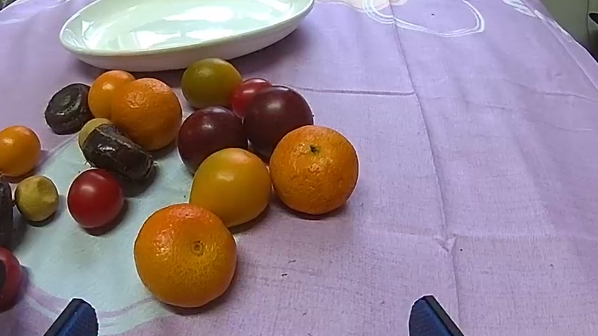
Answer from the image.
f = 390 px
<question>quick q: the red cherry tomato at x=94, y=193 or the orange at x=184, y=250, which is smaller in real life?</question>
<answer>red cherry tomato</answer>
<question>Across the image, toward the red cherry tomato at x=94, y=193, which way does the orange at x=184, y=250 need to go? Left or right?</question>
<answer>left</answer>
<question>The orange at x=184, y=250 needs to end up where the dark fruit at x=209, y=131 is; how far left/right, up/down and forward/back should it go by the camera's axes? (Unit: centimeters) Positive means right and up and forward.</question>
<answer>[+0, +5, +5]</answer>
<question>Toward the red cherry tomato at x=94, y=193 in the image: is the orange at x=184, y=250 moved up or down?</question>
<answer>up</answer>
